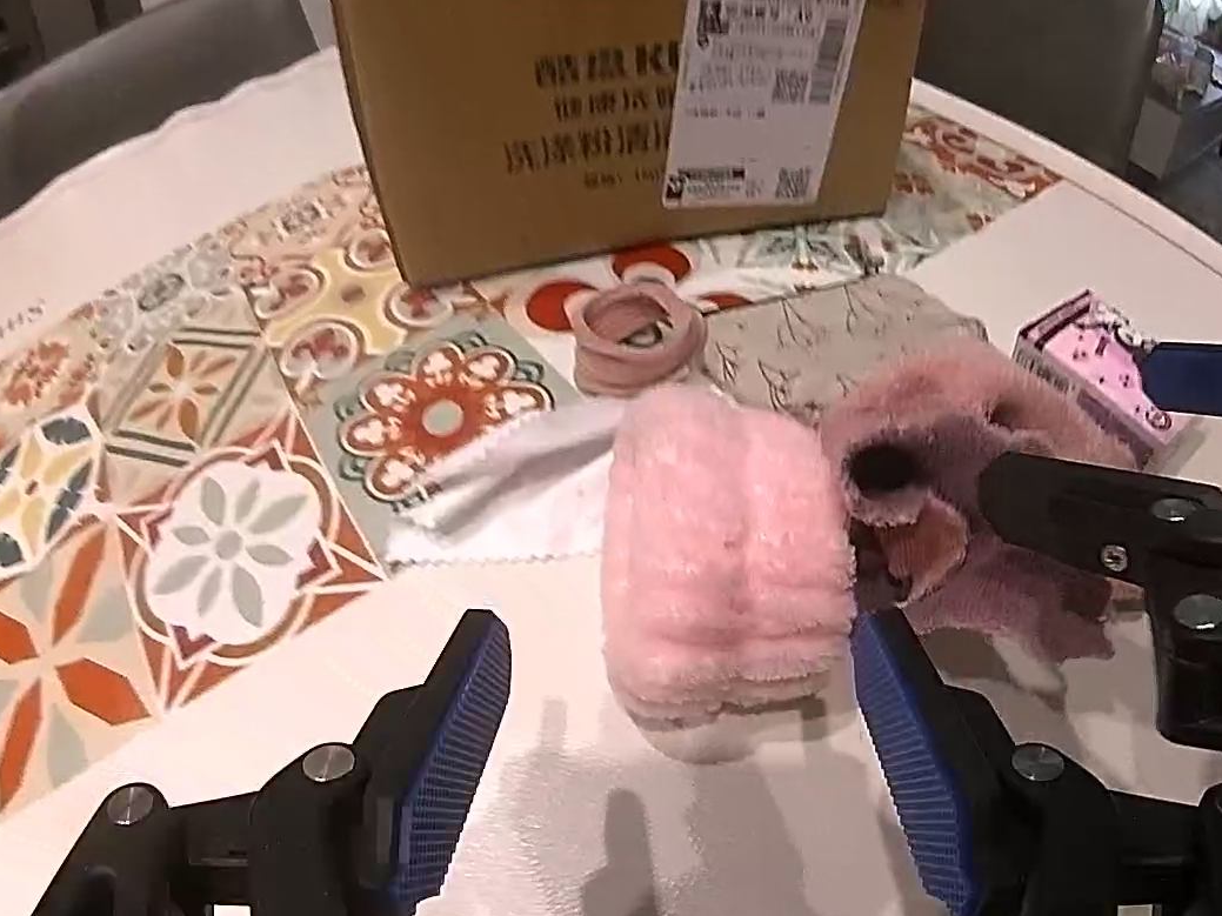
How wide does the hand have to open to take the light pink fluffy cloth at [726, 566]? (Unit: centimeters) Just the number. 5.5
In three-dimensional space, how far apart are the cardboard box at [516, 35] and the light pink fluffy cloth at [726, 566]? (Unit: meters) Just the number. 0.194
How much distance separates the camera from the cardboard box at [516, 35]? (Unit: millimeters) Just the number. 221
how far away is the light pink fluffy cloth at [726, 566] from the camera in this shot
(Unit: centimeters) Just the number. 14.8
